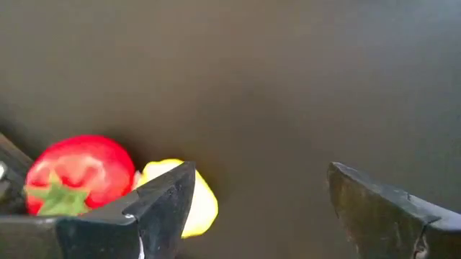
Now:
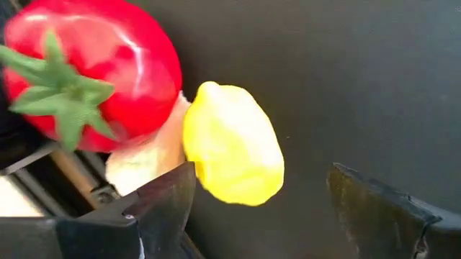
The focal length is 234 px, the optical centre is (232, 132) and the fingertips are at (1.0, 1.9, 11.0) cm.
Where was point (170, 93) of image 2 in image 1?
[126, 180]
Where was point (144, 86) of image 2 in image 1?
[108, 181]
